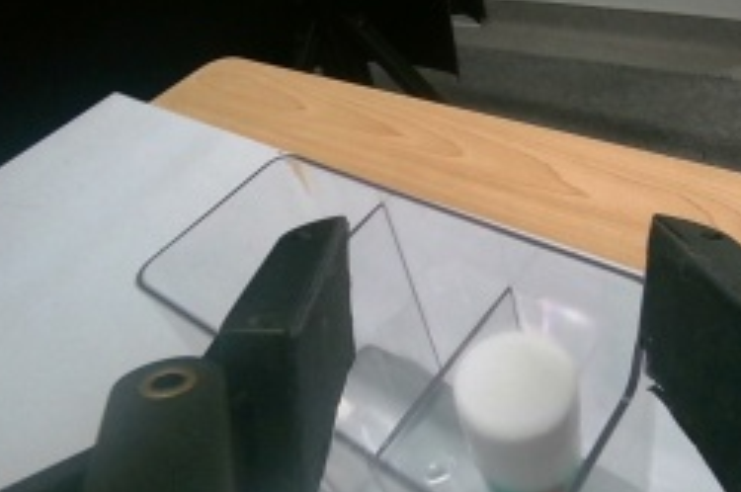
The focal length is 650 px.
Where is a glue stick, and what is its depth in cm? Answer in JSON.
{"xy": [517, 371], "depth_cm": 13.7}
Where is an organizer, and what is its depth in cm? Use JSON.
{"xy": [457, 283], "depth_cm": 21.3}
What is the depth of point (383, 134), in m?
0.422
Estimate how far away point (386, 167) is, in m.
0.395
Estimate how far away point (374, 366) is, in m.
0.262
